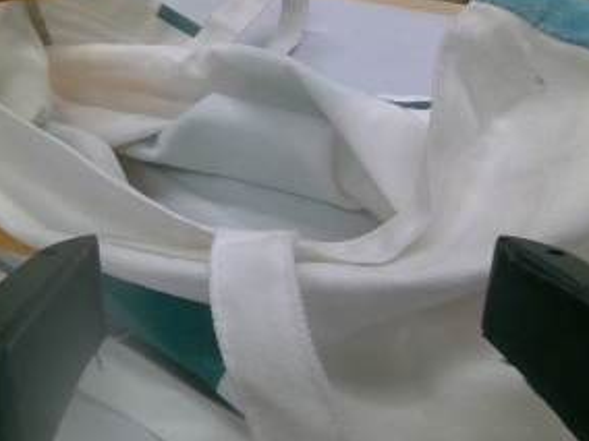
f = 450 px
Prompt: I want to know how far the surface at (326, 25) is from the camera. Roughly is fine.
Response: 39 cm

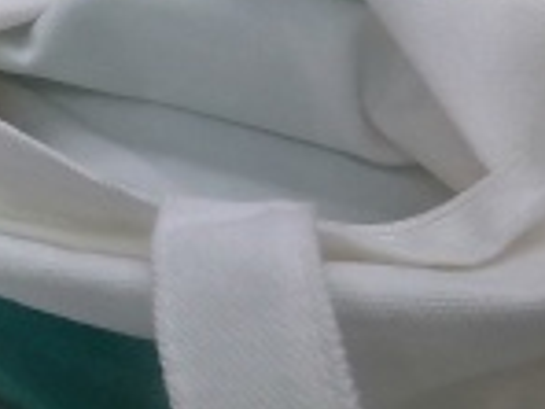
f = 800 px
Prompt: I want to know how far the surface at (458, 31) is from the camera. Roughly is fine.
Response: 17 cm

